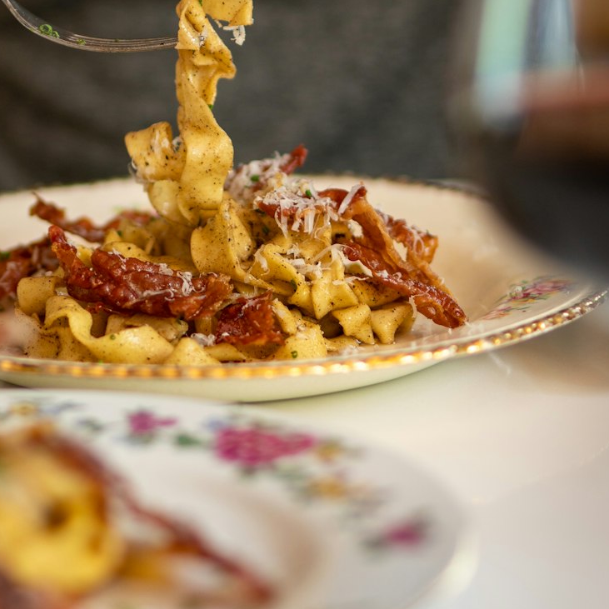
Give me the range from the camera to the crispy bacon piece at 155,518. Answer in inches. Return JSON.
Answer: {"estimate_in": 18}
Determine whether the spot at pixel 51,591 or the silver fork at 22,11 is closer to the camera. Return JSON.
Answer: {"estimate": "spot at pixel 51,591"}
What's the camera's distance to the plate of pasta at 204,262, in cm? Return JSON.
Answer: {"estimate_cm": 65}
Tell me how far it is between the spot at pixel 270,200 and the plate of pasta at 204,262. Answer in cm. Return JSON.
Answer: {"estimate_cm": 3}
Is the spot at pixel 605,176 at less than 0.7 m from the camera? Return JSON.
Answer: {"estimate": true}
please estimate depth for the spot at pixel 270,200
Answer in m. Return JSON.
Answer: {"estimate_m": 0.66}
